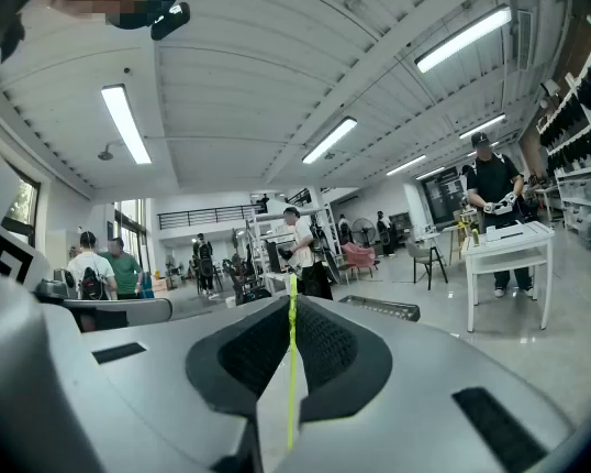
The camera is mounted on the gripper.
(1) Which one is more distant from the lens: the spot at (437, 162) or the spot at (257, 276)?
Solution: The spot at (437, 162)
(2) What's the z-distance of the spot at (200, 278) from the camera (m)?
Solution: Around 4.30 metres
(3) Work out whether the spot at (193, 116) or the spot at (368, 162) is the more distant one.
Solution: The spot at (368, 162)
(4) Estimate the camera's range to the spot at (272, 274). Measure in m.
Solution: Around 2.72 metres
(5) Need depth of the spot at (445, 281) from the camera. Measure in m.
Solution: Around 2.05 metres
